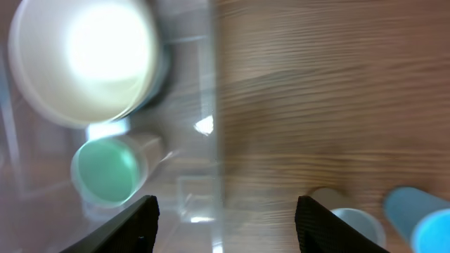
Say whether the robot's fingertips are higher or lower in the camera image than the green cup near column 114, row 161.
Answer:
lower
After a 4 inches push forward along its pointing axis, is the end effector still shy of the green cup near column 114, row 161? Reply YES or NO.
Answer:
YES
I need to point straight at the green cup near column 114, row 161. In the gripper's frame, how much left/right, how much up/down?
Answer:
left: 12.5 centimeters and down: 7.5 centimeters
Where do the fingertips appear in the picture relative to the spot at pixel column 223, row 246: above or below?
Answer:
above
